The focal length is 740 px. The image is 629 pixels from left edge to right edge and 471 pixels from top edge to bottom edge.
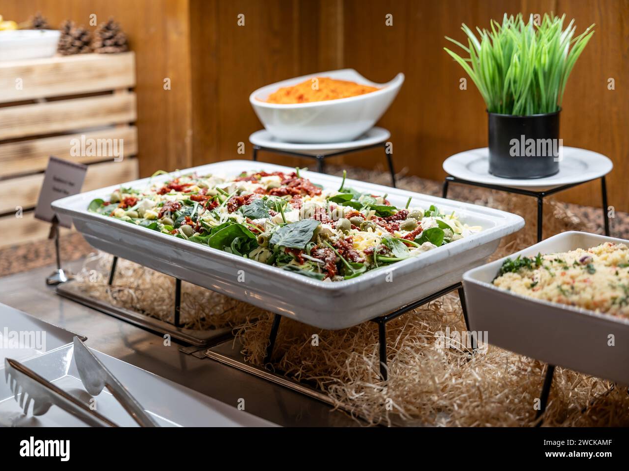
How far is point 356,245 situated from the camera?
66.7 inches

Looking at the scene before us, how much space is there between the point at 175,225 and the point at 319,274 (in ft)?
1.85

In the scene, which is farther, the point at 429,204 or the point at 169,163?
the point at 169,163

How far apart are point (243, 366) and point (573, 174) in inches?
43.0

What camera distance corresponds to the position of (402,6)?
3425mm

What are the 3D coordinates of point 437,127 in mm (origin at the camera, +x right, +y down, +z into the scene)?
(568, -499, 3433)

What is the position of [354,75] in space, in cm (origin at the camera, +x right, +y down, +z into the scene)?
(17, -67, 311)

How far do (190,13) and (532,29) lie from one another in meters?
1.62

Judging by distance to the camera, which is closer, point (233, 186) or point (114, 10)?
point (233, 186)

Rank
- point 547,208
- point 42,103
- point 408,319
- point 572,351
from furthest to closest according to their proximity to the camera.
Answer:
point 42,103 > point 547,208 > point 408,319 > point 572,351

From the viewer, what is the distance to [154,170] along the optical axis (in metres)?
3.47

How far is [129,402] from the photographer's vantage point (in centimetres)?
147

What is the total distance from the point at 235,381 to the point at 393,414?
0.42 metres

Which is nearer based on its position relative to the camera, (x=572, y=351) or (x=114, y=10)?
(x=572, y=351)

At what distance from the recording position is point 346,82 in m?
2.96

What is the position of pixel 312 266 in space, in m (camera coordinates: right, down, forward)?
(-0.01, 0.07, 1.57)

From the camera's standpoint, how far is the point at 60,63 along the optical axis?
3139 millimetres

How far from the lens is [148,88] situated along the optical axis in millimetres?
3382

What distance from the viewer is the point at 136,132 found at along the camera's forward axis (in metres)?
3.50

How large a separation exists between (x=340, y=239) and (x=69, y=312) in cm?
102

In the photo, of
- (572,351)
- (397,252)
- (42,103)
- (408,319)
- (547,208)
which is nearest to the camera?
(572,351)

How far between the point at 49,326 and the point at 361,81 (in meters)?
1.69

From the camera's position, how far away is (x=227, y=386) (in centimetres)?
178
